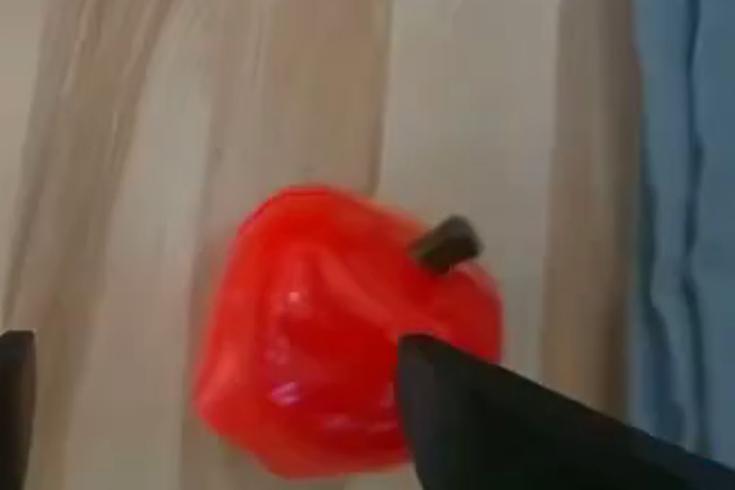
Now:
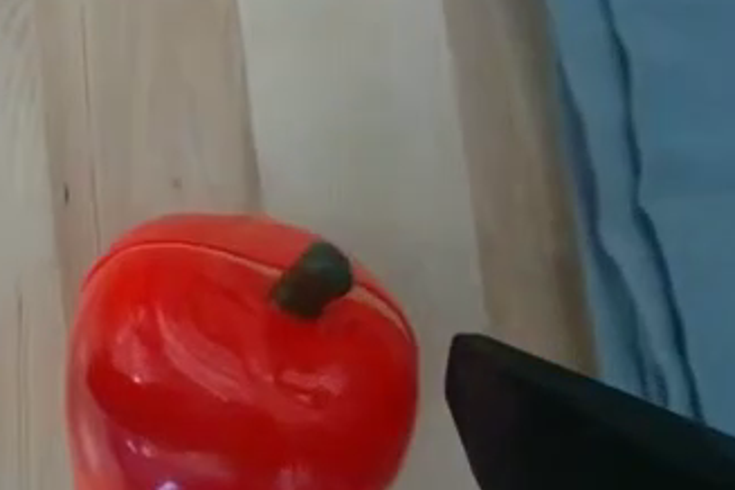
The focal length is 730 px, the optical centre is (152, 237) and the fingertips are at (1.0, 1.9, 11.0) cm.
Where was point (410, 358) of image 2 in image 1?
[501, 326]
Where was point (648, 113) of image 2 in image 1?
[709, 200]
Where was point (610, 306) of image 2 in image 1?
[646, 350]
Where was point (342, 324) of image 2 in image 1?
[459, 284]
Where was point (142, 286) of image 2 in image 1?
[301, 230]
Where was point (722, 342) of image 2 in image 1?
[734, 397]
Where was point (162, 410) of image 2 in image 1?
[300, 327]
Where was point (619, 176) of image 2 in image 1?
[675, 246]
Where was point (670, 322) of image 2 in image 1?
[696, 372]
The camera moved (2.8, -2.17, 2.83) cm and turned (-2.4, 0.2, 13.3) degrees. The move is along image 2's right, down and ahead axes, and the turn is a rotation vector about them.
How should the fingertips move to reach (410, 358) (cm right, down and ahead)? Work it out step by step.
In image 1: (501, 326)
Lens distortion: small
Without the rotation = (501, 326) rotated by (2.4, -0.2, -13.3) degrees = (505, 213)
Parallax in y = 213 - 358 = -145 px
Pixels from centre = 213 - 237 = -24 px
Depth = (focal length × move down - pixels from centre × move ahead) / parallax = (730 × (-2.17) - (-24) × 2.83) / (-145) = (-1584.1 - (-67.92)) / (-145) = -1516.18 / (-145) = 10.5 cm
Right of the camera = (x - centre x) × depth / focal length = (410 - 152) × 10.5 / 730 = 3.7 cm
Down from the camera = (y - centre y) × depth / focal length = (358 - 237) × 10.5 / 730 = 1.7 cm
From the fingertips = (right, down, depth) - fingertips = (3.7, 1.7, 10.5) - (1.0, 1.9, 11.0) = (2.7, -0.2, -0.5) cm
Between the fingers? maybe
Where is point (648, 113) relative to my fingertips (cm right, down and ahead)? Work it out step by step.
In image 1: (709, 200)
Lens distortion: small
Without the rotation = (709, 200) rotated by (2.4, -0.2, -13.3) degrees = (682, 42)
Parallax in y = 42 - 113 = -71 px
Pixels from centre = 42 - 237 = -195 px
Depth = (focal length × move down - pixels from centre × move ahead) / parallax = (730 × (-2.17) - (-195) × 2.83) / (-71) = (-1584.1 - (-551.85)) / (-71) = -1032.25 / (-71) = 14.5 cm
Right of the camera ≈ 10.0 cm
Down from the camera ≈ -2.5 cm
From the fingertips = (right, down, depth) - fingertips = (10.0, -2.5, 14.5) - (1.0, 1.9, 11.0) = (9.0, -4.4, 3.5) cm
Between the fingers? no
